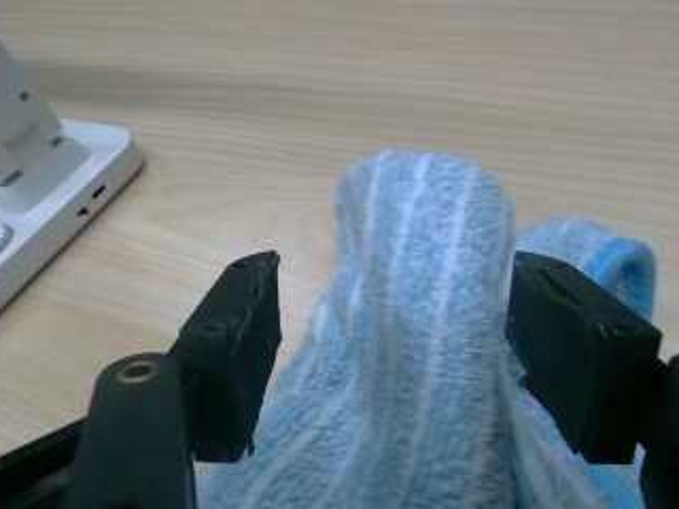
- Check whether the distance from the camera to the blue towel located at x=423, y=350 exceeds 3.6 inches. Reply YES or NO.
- YES
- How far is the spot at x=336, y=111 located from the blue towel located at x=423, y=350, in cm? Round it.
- ~17 centimetres
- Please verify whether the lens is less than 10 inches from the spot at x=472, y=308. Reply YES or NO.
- YES
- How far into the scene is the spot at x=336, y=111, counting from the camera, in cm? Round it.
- It's 26 centimetres away.
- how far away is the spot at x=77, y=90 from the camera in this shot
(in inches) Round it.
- The camera is 13 inches from the spot at x=77, y=90.
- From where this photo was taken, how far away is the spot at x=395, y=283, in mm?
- Its depth is about 141 millimetres.
